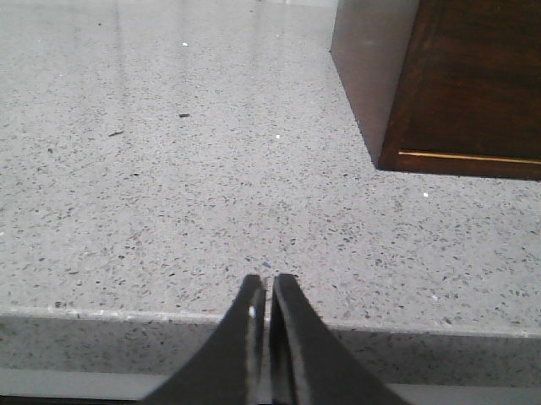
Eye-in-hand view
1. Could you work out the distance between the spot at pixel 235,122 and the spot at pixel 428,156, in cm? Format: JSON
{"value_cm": 13.6}
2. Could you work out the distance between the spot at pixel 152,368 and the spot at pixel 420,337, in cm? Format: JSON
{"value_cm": 10.9}
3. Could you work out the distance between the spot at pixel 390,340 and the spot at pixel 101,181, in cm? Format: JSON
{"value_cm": 16.9}
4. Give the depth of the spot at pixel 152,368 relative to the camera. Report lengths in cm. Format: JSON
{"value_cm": 17.2}
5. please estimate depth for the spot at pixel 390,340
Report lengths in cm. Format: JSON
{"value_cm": 16.7}
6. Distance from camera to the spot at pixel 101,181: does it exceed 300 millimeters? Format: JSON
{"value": false}
